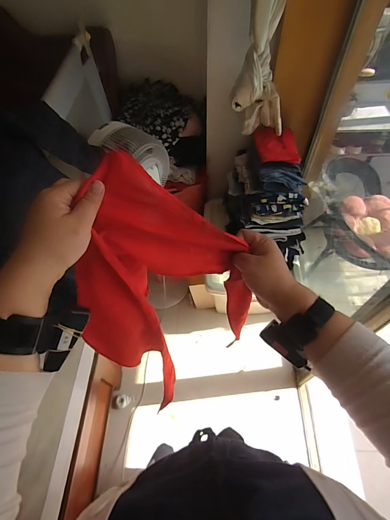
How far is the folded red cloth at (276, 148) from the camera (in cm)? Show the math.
Edges: (254, 145), (296, 145)
True span ≈ 16.8 cm
Span in the image = 296 − 254 = 42 px
Focal length ≈ 280 px
Depth = focal length × true span ÷ span in the image = 280 × 16.8 ÷ 42 = 112.0 cm
